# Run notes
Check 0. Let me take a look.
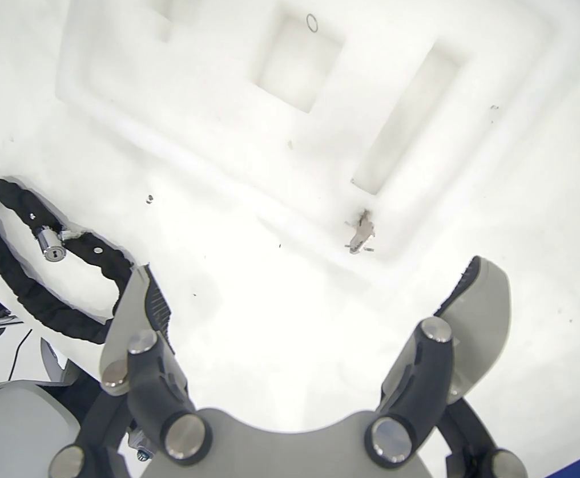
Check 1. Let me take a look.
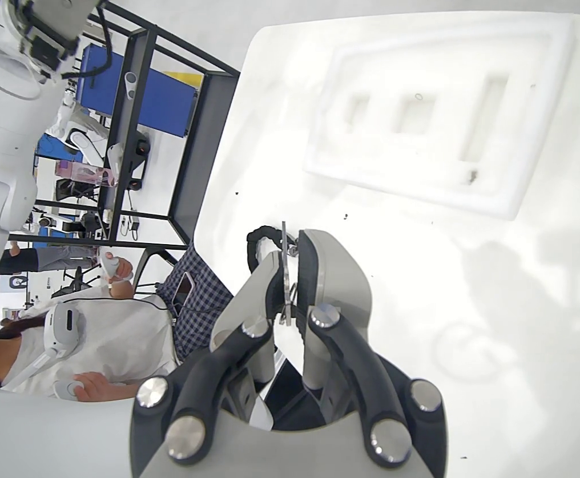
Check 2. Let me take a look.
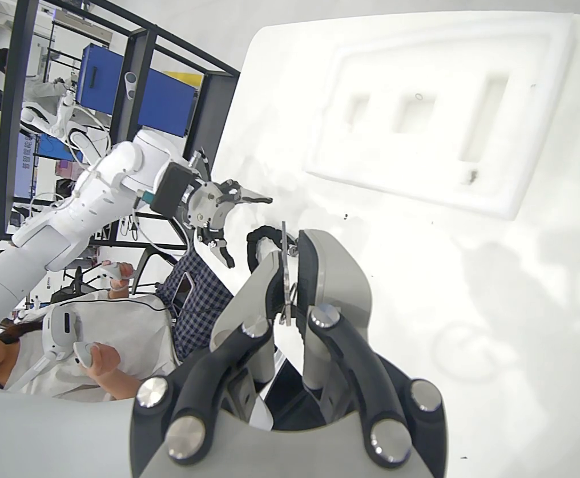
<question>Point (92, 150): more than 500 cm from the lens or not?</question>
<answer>no</answer>
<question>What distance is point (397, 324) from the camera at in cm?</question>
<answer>37.2 cm</answer>
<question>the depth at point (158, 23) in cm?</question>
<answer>316.6 cm</answer>
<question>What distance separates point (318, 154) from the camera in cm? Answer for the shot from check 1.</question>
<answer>45.3 cm</answer>
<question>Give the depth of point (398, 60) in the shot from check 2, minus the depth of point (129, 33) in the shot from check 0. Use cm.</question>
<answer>17.4 cm</answer>
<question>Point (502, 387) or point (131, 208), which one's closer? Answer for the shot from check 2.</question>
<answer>point (502, 387)</answer>
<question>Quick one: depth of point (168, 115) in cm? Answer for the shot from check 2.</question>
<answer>201.1 cm</answer>
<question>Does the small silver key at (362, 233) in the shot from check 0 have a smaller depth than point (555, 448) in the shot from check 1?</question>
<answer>yes</answer>
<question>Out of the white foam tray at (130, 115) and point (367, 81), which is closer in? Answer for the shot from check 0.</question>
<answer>point (367, 81)</answer>
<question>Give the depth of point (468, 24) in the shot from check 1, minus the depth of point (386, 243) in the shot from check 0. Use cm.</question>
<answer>11.0 cm</answer>
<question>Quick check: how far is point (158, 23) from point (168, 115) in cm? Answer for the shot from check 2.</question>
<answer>209.3 cm</answer>
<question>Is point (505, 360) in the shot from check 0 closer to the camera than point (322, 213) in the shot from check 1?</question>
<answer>yes</answer>
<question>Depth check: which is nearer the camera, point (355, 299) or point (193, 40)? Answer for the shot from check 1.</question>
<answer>point (355, 299)</answer>
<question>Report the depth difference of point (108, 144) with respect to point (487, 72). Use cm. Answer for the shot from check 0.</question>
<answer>10.2 cm</answer>
